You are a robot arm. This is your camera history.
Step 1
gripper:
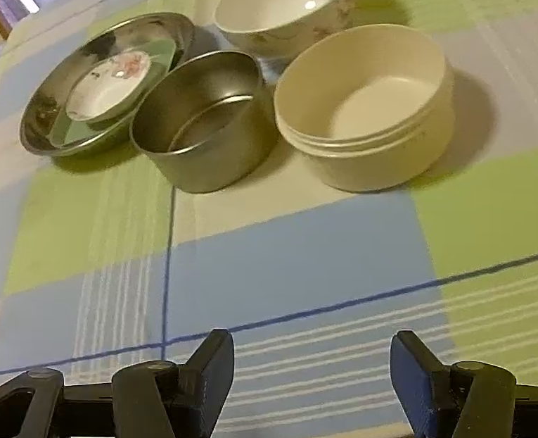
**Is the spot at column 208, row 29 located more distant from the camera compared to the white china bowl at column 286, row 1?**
Yes

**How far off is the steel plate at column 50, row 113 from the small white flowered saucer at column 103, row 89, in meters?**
~0.066 meters

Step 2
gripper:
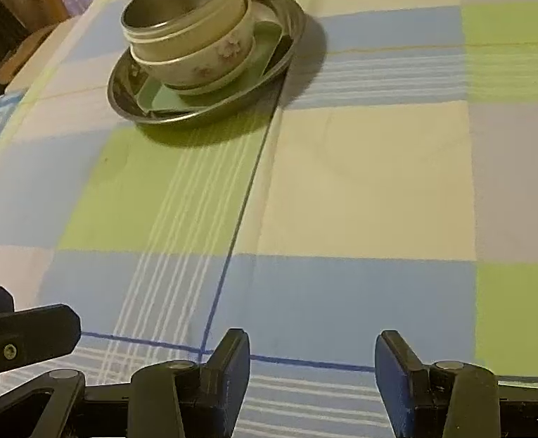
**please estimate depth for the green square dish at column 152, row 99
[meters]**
~0.536 meters

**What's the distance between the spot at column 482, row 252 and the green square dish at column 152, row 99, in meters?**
~0.371 meters

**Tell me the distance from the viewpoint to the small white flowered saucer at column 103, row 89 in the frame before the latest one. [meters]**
~0.549 meters

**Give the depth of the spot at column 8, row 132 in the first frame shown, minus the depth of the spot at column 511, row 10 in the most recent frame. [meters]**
0.165 meters

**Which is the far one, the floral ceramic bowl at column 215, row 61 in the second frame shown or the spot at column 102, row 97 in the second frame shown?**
The spot at column 102, row 97 in the second frame shown

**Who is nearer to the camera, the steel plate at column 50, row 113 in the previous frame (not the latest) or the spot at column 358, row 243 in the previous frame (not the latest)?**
The spot at column 358, row 243 in the previous frame (not the latest)

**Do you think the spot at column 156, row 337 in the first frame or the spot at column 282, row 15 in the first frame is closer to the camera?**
The spot at column 156, row 337 in the first frame

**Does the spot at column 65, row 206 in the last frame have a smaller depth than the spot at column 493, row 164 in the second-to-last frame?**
No

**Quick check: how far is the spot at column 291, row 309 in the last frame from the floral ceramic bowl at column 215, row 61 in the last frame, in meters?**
~0.240 meters

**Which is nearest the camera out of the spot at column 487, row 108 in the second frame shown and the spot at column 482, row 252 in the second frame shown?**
The spot at column 482, row 252 in the second frame shown

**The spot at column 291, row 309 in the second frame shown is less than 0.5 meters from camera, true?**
Yes

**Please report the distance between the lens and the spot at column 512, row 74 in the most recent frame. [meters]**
~0.393 meters

